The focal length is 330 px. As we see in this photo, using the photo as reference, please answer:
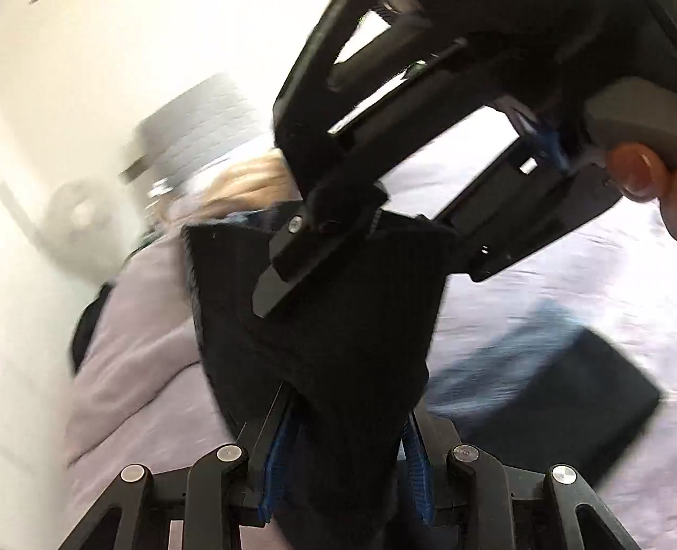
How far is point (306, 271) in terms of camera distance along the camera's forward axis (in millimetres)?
98

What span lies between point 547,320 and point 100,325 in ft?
2.912

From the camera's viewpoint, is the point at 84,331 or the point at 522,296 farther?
the point at 84,331

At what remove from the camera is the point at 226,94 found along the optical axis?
59.89 inches

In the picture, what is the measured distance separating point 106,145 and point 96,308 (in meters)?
0.990

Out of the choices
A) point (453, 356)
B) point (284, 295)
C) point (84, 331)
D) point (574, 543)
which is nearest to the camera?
point (574, 543)

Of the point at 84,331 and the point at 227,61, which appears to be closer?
the point at 84,331

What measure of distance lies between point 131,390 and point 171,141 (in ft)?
5.035

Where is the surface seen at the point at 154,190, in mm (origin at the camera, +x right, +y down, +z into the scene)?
(-936, -450, 1469)

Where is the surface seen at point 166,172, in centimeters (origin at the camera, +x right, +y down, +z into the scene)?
(-93.5, -57.9, 158.0)

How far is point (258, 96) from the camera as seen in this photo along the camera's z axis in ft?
5.245

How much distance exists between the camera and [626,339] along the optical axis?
243mm

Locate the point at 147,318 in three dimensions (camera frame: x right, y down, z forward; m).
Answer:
(-0.405, 0.082, 0.614)

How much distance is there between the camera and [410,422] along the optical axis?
95mm

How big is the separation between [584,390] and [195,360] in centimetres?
48.0

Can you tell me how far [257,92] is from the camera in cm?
159.3

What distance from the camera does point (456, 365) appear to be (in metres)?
0.299

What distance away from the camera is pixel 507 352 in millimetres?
267

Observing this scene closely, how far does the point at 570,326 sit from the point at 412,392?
25.2 centimetres

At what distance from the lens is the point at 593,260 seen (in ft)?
1.064

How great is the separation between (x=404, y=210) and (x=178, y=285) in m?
0.484

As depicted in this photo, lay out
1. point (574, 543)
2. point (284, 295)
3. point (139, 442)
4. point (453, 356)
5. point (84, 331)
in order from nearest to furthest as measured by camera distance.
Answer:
point (574, 543) → point (284, 295) → point (453, 356) → point (139, 442) → point (84, 331)

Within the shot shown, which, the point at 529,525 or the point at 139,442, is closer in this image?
the point at 529,525
